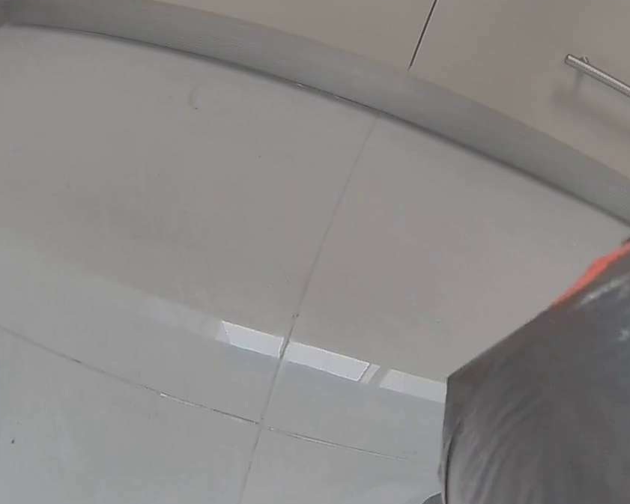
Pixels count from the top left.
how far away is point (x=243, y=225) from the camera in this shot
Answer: roughly 43.3 centimetres
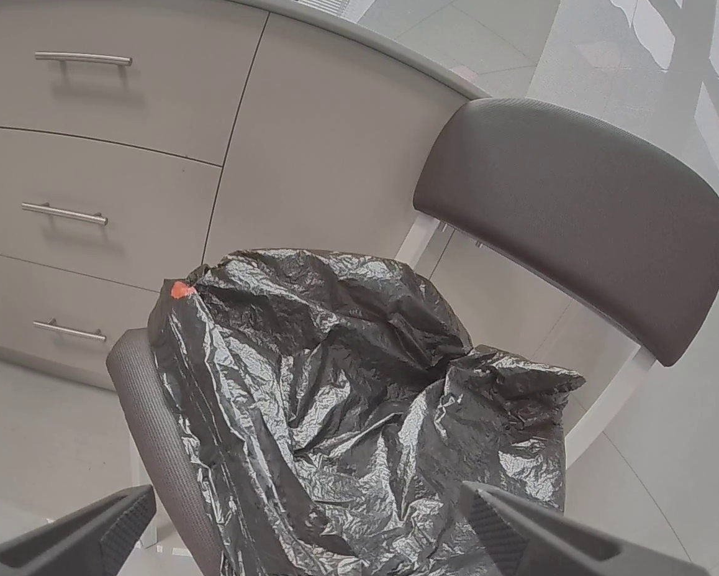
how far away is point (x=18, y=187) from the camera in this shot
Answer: roughly 31.9 centimetres
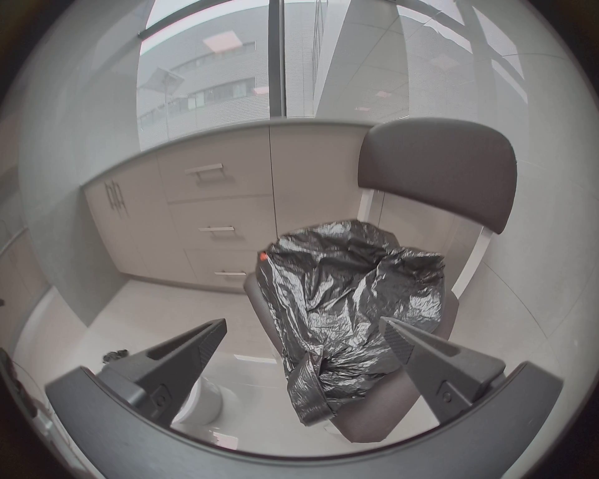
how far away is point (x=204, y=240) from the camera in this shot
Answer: roughly 61.7 centimetres
